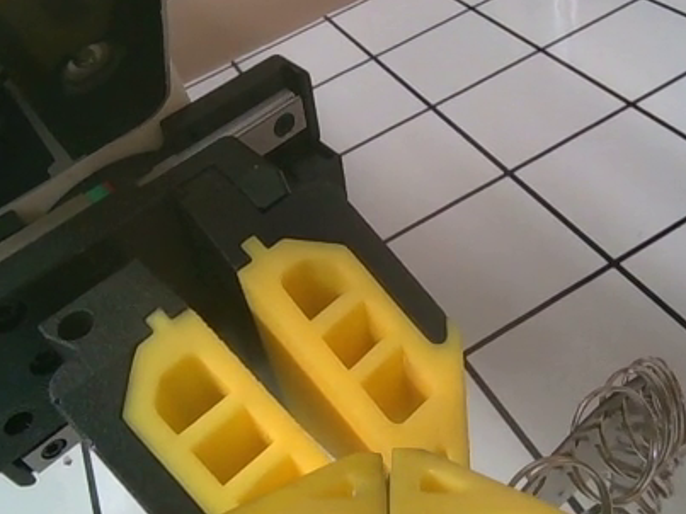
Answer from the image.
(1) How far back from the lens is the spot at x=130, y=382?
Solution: 11.2 centimetres
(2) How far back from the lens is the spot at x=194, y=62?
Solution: 66.6 centimetres
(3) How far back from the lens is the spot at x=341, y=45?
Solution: 60.2 centimetres
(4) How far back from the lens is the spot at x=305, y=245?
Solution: 12.6 centimetres
